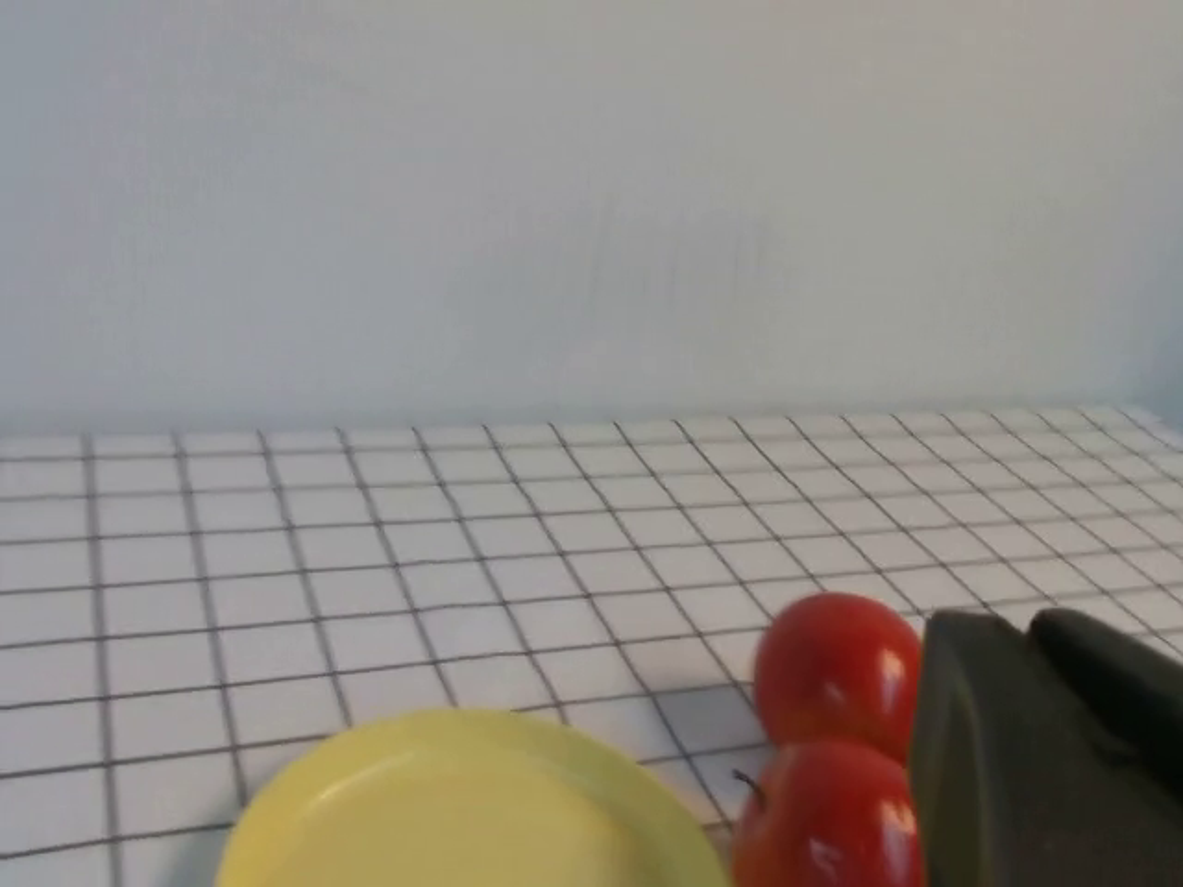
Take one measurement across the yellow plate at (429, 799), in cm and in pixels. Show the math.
Physical span ≈ 16.6 cm
Opposite edges: (256, 798), (673, 798)
Span in the image = 673 - 256 = 417 px
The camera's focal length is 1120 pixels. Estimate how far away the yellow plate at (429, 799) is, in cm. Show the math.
Distance from the camera = focal length × physical span / span in the image = 1120 × 16.6 / 417 = 44.6 cm
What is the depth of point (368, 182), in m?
0.628
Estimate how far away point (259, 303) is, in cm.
64.4
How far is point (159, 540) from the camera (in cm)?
58.6
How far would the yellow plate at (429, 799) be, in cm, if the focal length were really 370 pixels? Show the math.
Distance from the camera = focal length × physical span / span in the image = 370 × 16.6 / 417 = 14.7 cm
